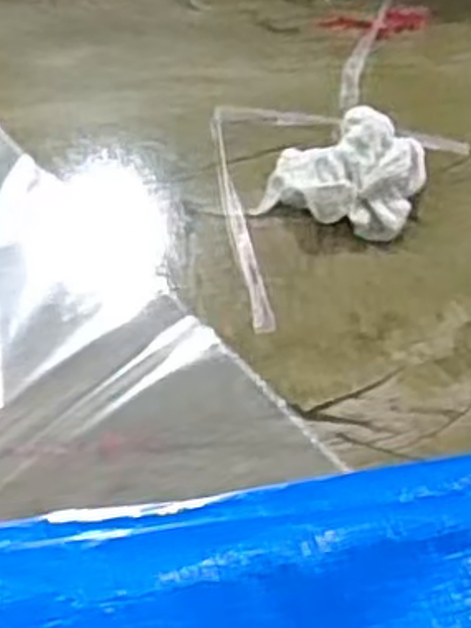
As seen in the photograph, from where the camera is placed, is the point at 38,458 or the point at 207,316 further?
the point at 207,316

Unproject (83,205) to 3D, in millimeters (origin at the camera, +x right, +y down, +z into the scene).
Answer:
(-85, -59, 570)

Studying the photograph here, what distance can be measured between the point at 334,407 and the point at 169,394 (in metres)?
0.084

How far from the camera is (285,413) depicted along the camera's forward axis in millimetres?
509

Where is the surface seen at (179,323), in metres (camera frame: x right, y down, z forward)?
(-0.029, 0.005, 0.532)

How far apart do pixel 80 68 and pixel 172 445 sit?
0.827ft

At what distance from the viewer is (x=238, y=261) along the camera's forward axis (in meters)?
0.556

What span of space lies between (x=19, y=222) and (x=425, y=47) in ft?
0.905

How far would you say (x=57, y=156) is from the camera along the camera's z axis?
23.21 inches

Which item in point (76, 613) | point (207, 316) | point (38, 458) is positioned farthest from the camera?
point (207, 316)

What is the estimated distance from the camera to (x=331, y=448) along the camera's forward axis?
1.654 ft

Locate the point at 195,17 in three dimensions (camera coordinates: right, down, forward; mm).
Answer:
(-26, -181, 651)

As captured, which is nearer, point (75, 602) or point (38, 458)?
point (75, 602)

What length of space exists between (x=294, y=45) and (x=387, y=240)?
5.95 inches

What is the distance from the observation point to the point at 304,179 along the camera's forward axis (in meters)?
0.573

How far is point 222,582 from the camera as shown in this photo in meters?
0.376

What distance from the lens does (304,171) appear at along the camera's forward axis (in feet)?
1.890

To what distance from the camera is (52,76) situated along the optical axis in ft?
2.032

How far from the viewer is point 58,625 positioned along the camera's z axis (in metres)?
0.344

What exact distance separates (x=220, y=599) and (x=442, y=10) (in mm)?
455

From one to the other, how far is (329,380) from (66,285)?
0.146 metres

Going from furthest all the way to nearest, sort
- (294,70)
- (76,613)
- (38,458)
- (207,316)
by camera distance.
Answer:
1. (294,70)
2. (207,316)
3. (38,458)
4. (76,613)

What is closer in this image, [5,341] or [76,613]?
[76,613]
